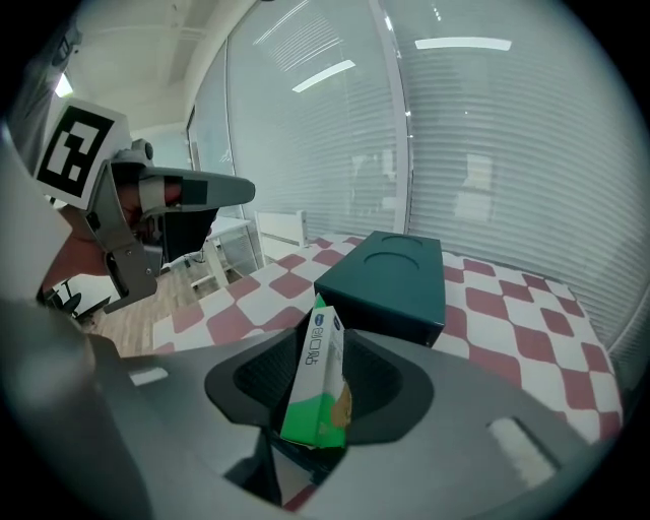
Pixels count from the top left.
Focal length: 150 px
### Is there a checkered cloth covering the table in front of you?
Yes, the table is covered with a checkered cloth.

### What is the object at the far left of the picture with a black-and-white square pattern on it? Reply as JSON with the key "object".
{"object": "a white panel with a printed fiducial marker, attached to a gripper device"}

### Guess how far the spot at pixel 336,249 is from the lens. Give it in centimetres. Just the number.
43

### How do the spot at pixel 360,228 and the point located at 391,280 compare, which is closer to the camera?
point located at 391,280

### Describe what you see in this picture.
A gripper holds a slim white and green carton over a table with a red-and-white checkered cover, with a dark green box just beyond it, another hand-held gripper at the left, and glass panels with blinds in the background.

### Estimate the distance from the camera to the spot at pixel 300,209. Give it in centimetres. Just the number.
66

